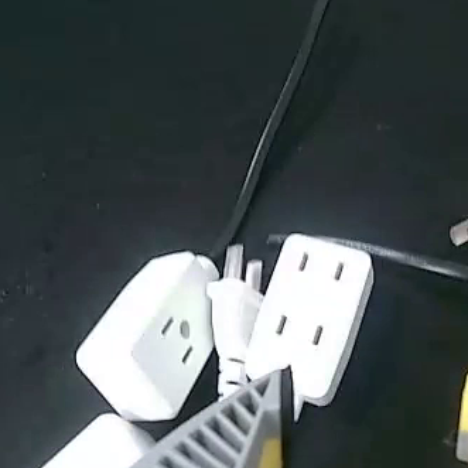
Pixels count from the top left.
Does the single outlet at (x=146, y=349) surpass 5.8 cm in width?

no

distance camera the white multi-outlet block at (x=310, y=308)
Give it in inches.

around 7.9 in

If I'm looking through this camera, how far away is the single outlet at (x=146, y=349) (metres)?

around 0.183 m

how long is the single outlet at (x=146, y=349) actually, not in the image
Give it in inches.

around 2.2 in

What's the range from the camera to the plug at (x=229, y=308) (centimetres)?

around 20.4 cm

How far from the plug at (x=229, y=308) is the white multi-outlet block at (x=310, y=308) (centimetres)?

around 2.6 cm

